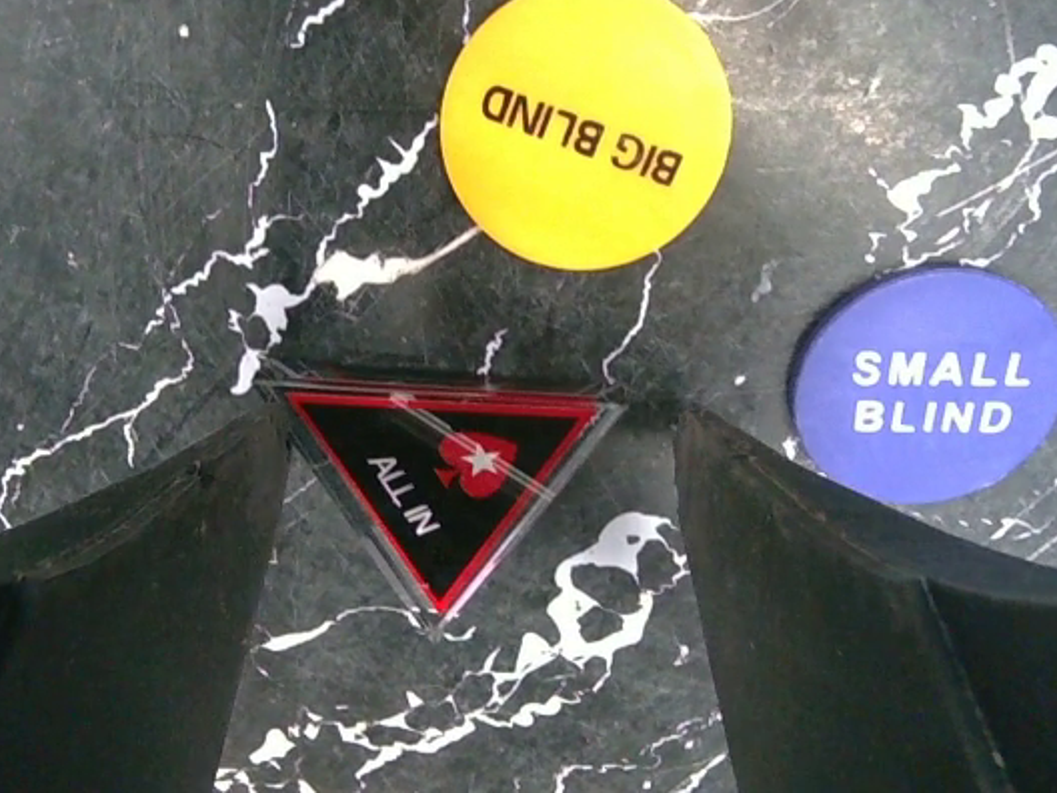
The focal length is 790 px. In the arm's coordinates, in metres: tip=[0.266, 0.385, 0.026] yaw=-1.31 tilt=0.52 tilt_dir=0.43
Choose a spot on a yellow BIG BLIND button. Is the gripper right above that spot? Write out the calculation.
Yellow BIG BLIND button: at (589, 107)
Where the gripper would land: (477, 423)
Gap right in the image ≈ 0.018 m
Gap up in the image ≈ 0.059 m
Image right, in the arm's axes = (cos(yaw), sin(yaw)) = (cos(-1.31), sin(-1.31)) = (0.258, -0.966)
Image up, in the arm's axes = (-sin(yaw), cos(yaw)) = (0.966, 0.258)
Move = gap right × image right + gap up × image up = 0.018 × (0.258, -0.966) + 0.059 × (0.966, 0.258) = (0.062, -0.002) m
Goal = tip + move = (0.266, 0.385) + (0.062, -0.002) = (0.328, 0.383) m
Distance to move = √(0.062² + (-0.002)²) = 0.062 m
Lined up (within 0.02 m)? 0.062 ≥ 0.02, so no
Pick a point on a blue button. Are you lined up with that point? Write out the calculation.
Blue button: at (931, 381)
Where the gripper would land: (477, 423)
Gap right in the image ≈ 0.083 m
Gap up in the image ≈ 0.011 m
Image right, in the arm's axes = (cos(yaw), sin(yaw)) = (cos(-1.31), sin(-1.31)) = (0.258, -0.966)
Image up, in the arm's axes = (-sin(yaw), cos(yaw)) = (0.966, 0.258)
Move = gap right × image right + gap up × image up = 0.083 × (0.258, -0.966) + 0.011 × (0.966, 0.258) = (0.032, -0.077) m
Goal = tip + move = (0.266, 0.385) + (0.032, -0.077) = (0.298, 0.308) m
Distance to move = √(0.032² + (-0.077)²) = 0.083 m
Lined up (within 0.02 m)? 0.083 ≥ 0.02, so no
